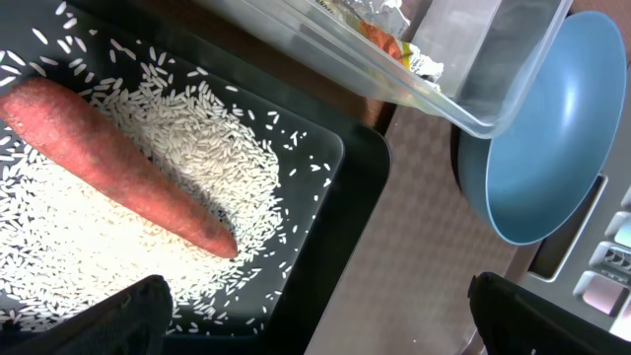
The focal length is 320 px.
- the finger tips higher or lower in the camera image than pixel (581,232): Lower
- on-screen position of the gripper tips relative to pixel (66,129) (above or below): Below
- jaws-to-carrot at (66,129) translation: Left: 4.0 inches, up: 1.3 inches and forward: 2.1 inches
